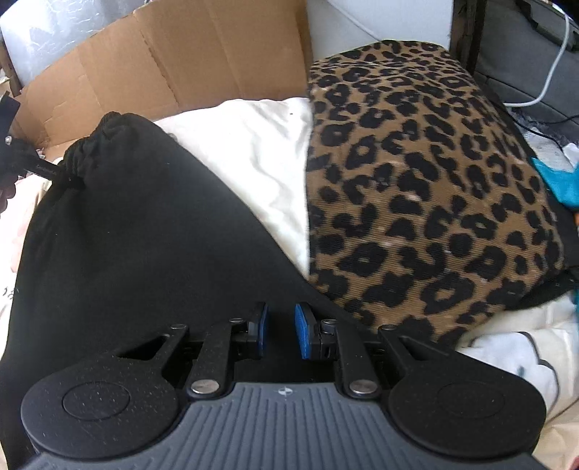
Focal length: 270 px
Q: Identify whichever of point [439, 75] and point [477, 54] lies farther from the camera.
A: point [477, 54]
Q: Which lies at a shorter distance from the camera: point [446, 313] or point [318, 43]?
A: point [446, 313]
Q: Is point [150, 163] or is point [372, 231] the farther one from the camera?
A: point [150, 163]
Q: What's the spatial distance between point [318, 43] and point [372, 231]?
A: 29.5 cm
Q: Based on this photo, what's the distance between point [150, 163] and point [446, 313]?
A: 31.1 cm
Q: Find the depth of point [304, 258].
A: 18.9 cm
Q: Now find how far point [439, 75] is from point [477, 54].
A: 31.7 cm
